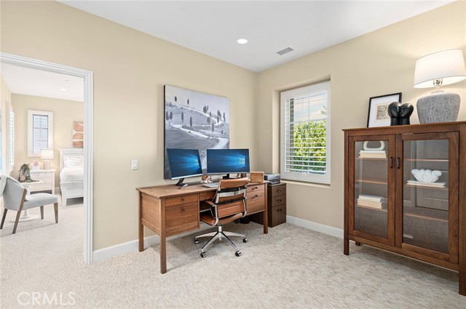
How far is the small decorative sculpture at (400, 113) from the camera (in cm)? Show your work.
Edge pixels: (387, 110), (413, 110)
Real size ≈ 27.9 cm
Apparent size = 413 − 387 = 26 px
Focal length ≈ 210 px
Depth = focal length × real size / apparent size = 210 × 27.9 / 26 = 225.3 cm
